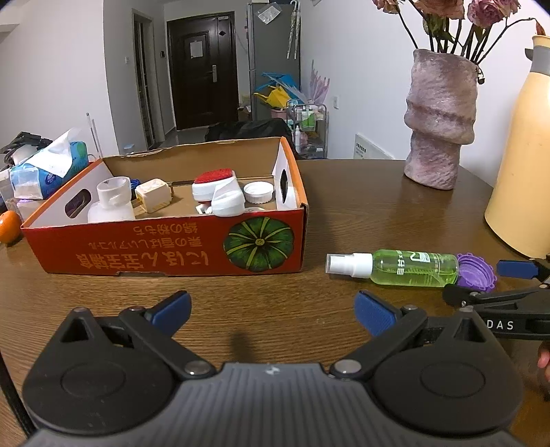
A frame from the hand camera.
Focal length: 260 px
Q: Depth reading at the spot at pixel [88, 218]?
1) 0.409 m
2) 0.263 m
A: 2) 0.263 m
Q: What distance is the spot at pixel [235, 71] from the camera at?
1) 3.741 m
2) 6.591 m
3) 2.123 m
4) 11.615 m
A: 1) 3.741 m
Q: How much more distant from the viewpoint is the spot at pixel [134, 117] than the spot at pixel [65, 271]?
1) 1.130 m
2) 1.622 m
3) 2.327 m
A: 3) 2.327 m
